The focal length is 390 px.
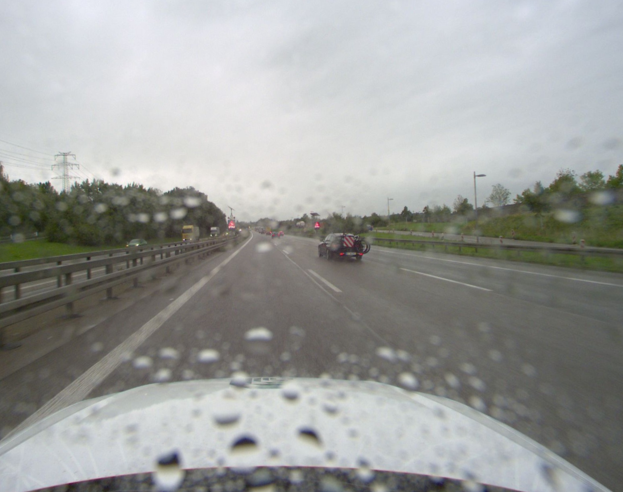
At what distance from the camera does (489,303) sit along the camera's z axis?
29.1 feet

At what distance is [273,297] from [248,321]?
235cm

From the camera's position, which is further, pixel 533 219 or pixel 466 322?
pixel 533 219

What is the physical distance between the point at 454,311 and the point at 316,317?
8.70 ft

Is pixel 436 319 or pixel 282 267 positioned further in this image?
pixel 282 267

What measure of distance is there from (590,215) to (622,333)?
4353cm

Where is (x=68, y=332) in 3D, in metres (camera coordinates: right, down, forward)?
(-3.90, 1.38, 5.78)

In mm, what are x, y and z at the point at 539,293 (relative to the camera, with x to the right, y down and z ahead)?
(5243, 1079, 10163)

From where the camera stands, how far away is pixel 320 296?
30.8 feet

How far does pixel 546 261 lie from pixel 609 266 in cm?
279

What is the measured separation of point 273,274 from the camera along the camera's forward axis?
555 inches

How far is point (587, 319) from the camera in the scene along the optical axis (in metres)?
7.18

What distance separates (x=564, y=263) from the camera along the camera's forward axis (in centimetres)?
1810

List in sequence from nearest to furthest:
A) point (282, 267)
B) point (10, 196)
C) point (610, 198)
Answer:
1. point (282, 267)
2. point (610, 198)
3. point (10, 196)

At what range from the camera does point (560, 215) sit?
162 feet

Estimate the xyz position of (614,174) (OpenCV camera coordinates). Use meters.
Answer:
(55.04, -13.34, 80.89)

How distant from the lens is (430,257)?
23.2 metres

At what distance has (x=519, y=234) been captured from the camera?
5088 centimetres

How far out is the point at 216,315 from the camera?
7.09m

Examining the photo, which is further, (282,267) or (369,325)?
(282,267)

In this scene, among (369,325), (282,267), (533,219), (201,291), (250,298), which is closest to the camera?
(369,325)

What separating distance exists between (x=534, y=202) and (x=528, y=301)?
43.2 m

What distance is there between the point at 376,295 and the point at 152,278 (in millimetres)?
7976
